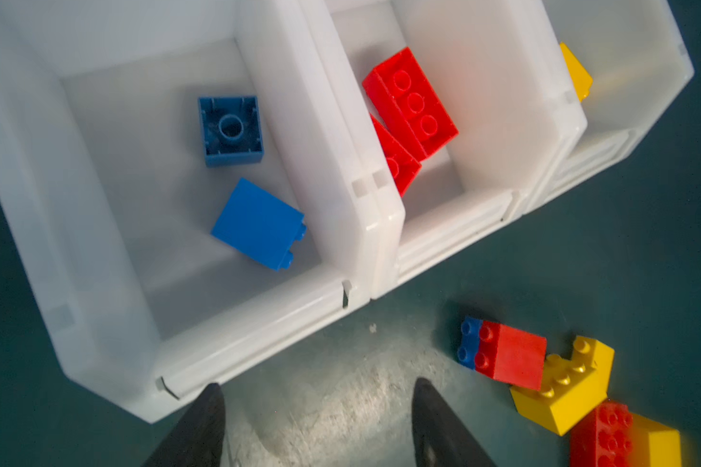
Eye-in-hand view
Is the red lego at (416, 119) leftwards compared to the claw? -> No
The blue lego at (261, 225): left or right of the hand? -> Left
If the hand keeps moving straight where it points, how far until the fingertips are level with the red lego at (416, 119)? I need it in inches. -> 5.9 in
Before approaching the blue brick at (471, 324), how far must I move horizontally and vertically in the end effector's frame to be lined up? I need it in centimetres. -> 10.7 cm right, 8.4 cm down
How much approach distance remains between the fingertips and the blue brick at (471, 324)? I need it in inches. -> 3.8 in
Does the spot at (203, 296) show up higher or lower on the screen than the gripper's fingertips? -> Higher
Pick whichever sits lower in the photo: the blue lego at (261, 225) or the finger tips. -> The finger tips
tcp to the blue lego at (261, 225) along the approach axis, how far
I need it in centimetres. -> 8.1 cm
